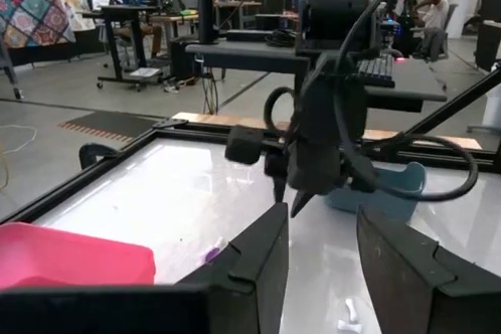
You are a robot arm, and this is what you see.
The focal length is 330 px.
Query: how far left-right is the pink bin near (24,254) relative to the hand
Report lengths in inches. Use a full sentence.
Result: Seen from the wrist camera, the pink bin near (24,254) is offset from the fingertips by 12.0 in to the left.
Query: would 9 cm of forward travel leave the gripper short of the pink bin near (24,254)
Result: Yes.
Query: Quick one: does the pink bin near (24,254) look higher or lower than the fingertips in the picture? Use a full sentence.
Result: The pink bin near (24,254) is lower in the picture.
